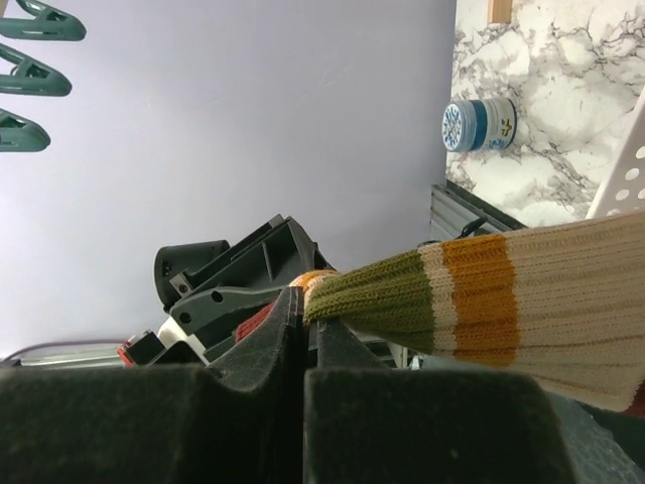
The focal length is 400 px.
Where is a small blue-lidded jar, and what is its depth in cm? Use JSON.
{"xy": [476, 123], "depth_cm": 47.6}
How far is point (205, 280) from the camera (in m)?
0.264
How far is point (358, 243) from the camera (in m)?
0.803
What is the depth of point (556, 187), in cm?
42.1
